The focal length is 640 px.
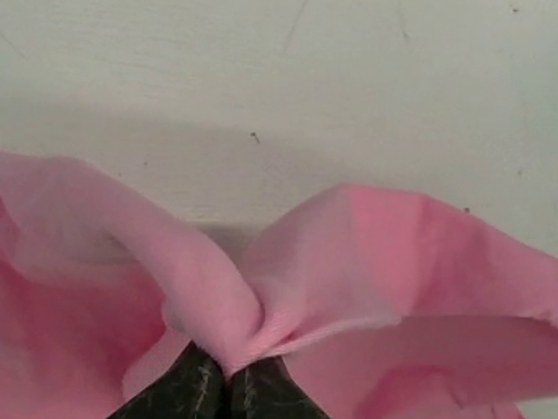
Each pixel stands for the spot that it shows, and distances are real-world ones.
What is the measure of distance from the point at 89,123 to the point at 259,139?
0.422 feet

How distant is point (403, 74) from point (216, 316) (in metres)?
0.47

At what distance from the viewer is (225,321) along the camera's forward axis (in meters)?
0.14

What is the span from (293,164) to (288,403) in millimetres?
424

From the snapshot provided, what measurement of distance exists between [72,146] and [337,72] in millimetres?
224

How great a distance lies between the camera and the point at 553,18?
25.62 inches

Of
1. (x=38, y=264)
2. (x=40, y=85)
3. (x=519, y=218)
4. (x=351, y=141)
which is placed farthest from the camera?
(x=519, y=218)

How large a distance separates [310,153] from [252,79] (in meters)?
0.07

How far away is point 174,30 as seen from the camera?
49.1 centimetres

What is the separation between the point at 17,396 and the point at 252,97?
0.908ft

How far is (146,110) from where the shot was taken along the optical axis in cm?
47.2

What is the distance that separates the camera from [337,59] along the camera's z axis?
0.54 meters

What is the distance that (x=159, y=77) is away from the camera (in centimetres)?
48.0

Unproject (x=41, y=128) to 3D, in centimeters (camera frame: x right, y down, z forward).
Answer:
(-16.2, -5.5, 44.1)

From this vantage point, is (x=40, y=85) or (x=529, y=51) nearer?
(x=40, y=85)

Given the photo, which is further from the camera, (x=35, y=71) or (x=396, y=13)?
(x=396, y=13)

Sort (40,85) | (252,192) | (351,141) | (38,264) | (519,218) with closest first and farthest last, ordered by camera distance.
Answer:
(38,264), (40,85), (252,192), (351,141), (519,218)

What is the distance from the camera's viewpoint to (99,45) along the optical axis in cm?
46.6

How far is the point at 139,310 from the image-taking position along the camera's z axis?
0.42 metres

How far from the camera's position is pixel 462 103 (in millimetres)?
590

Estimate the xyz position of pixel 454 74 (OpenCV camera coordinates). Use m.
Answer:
(0.157, -0.120, 0.591)

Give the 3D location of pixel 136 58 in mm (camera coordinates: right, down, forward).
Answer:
(-104, -109, 475)
